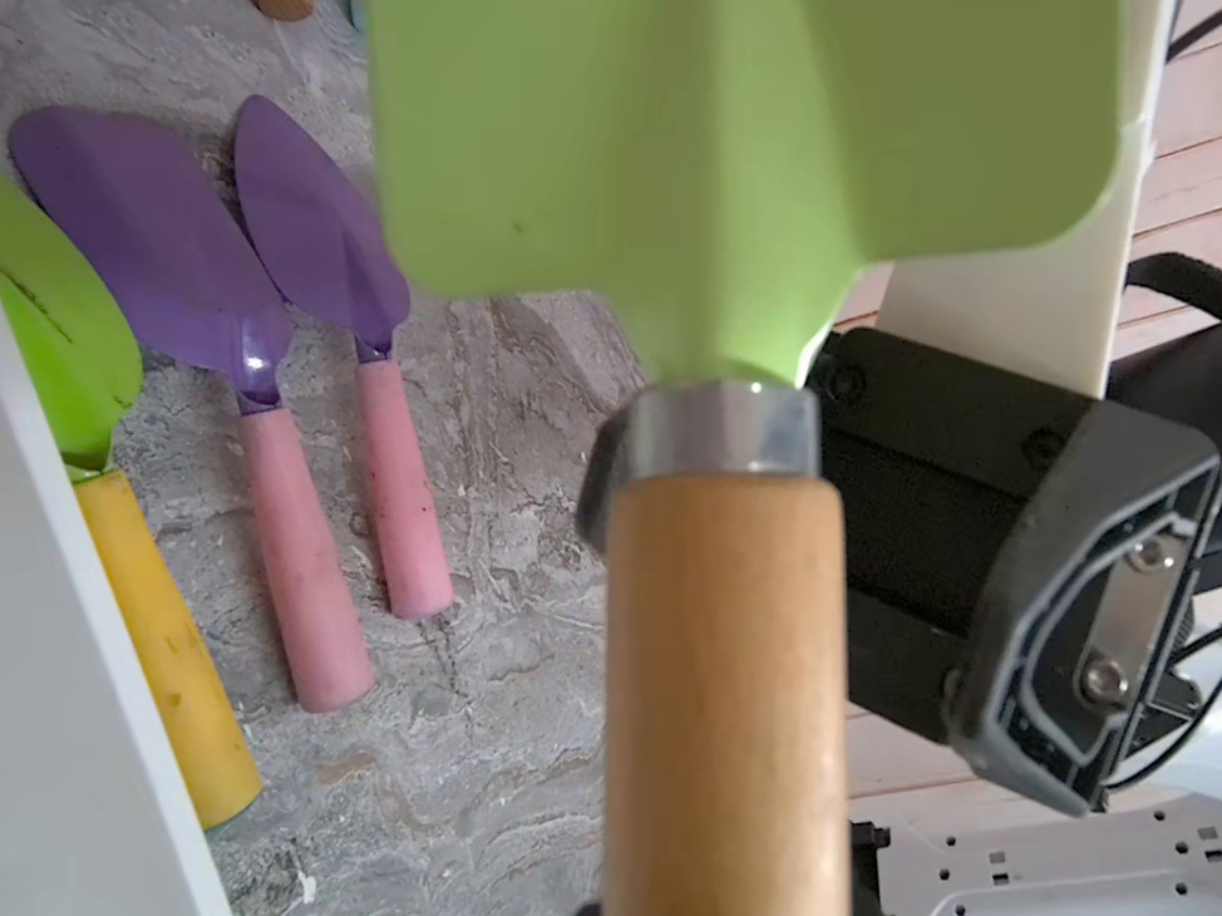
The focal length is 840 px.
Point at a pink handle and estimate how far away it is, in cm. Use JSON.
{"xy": [294, 532], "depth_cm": 28.5}
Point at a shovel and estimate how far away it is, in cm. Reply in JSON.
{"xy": [118, 182], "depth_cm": 26.3}
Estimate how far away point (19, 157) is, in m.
0.24
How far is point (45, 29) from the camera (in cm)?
26.3
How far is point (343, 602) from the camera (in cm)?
30.0
